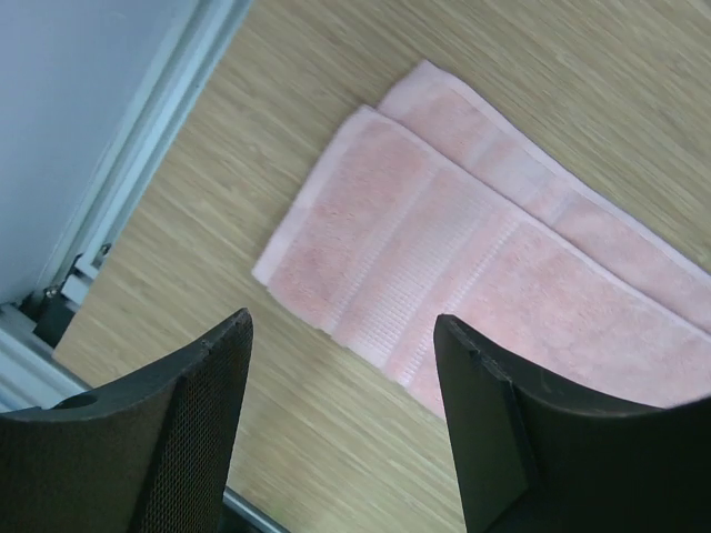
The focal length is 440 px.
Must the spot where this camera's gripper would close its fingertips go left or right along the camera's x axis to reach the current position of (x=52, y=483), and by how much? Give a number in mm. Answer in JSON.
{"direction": "left", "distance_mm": 35}

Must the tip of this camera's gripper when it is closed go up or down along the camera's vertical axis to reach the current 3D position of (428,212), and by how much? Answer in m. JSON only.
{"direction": "up", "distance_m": 0.057}

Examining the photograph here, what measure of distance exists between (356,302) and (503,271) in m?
0.107

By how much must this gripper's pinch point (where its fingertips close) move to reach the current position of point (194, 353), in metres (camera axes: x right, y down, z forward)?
(-0.035, 0.002, -0.045)

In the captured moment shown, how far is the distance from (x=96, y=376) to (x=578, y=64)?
17.10 inches

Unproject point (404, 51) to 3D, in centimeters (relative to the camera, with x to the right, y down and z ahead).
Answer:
(3.1, -13.9, 27.7)

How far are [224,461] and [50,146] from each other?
0.980ft

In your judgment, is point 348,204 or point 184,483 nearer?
point 184,483

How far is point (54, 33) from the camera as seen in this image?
0.251 metres

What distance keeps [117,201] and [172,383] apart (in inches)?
12.51

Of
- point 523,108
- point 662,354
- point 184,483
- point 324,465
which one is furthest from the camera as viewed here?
point 324,465

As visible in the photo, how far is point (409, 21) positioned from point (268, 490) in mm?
379

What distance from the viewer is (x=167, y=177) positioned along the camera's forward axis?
319 millimetres

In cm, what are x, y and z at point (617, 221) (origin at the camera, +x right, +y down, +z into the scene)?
(17.1, -3.1, 28.3)

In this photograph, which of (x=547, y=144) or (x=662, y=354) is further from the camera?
(x=662, y=354)

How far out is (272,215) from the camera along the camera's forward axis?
1.034 feet

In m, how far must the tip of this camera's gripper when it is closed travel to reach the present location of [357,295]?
0.171

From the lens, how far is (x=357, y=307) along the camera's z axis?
0.323 m

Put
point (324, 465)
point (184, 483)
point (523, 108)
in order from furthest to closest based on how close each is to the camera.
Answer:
point (324, 465)
point (523, 108)
point (184, 483)

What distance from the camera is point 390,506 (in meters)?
0.361

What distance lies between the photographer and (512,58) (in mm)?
269

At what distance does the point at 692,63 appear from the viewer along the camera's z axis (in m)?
0.257

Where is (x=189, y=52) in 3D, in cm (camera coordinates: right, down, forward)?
(-12.1, -15.6, 31.2)

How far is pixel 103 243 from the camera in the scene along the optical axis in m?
0.359

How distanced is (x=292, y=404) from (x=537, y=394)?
0.297 meters

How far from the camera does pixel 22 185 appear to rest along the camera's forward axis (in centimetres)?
31.1
